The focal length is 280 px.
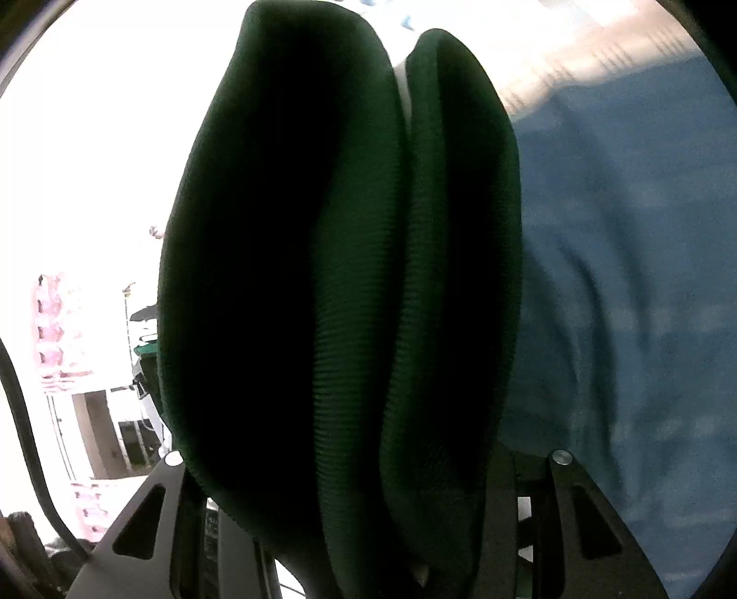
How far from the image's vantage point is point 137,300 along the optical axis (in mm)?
1826

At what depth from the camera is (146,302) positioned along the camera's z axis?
177.8 centimetres

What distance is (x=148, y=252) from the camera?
167.1 cm

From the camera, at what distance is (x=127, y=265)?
70.70 inches
